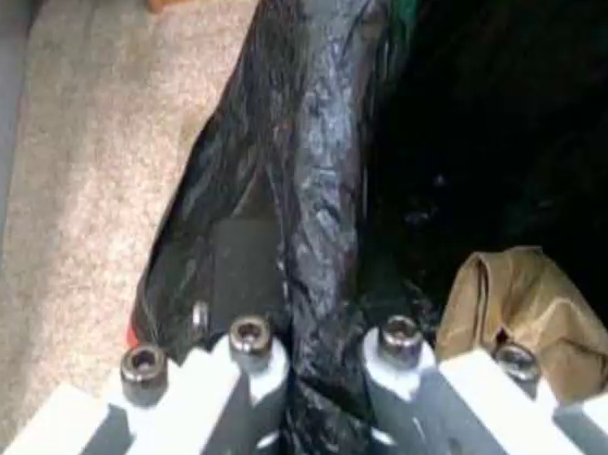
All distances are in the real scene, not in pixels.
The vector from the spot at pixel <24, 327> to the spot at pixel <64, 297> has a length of 4.4 centimeters.
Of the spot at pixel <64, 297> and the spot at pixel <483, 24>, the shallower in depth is the spot at pixel <483, 24>.
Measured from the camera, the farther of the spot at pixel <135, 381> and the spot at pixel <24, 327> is the spot at pixel <24, 327>.
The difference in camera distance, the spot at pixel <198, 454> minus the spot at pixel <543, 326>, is -16.5 centimeters.
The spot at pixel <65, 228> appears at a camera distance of 56.1 centimeters.
